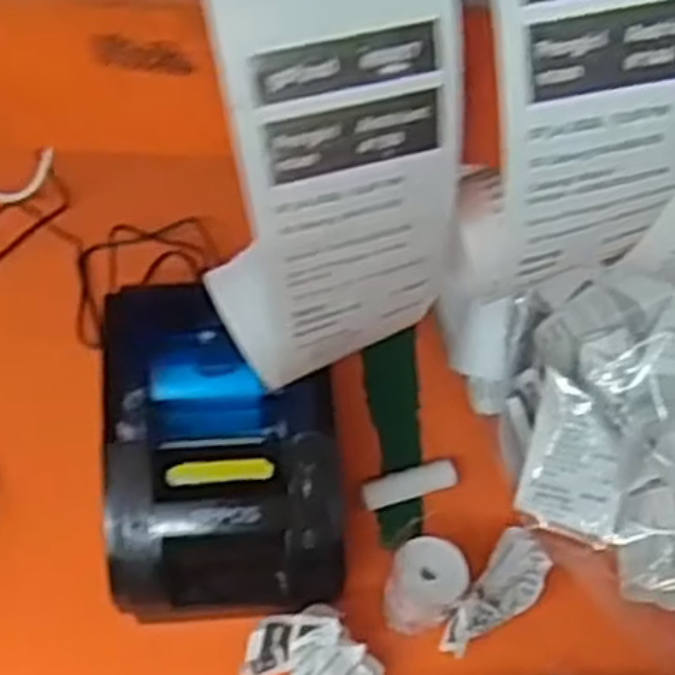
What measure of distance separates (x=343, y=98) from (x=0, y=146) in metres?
0.540

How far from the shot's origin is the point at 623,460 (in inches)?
22.12

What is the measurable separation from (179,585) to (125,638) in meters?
0.074

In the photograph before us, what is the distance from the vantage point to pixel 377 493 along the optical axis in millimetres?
617

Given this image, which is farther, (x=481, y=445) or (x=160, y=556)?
(x=481, y=445)

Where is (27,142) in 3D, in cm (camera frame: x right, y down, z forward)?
(-21.8, -13.6, 73.9)

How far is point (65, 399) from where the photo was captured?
2.121ft

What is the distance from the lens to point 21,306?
2.234 feet

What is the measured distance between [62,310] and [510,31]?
488mm

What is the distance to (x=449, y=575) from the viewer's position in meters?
0.544

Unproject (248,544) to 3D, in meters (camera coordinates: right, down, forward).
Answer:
(-0.048, 0.112, 0.549)

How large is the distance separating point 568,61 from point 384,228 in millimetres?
67

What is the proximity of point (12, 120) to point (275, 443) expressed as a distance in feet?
1.102

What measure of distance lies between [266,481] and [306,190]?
0.998ft

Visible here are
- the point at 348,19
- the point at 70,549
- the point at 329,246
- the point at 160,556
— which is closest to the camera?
the point at 348,19

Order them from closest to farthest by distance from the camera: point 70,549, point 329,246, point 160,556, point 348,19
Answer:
point 348,19
point 329,246
point 160,556
point 70,549

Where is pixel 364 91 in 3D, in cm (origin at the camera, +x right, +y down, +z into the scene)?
(0.6, -5.9, 25.4)

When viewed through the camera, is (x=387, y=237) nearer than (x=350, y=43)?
No

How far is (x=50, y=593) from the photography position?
1.913 feet

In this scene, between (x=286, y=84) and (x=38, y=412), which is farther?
(x=38, y=412)

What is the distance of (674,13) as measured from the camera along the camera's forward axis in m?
0.248

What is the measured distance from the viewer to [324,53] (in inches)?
9.74

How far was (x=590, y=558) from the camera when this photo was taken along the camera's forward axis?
579mm
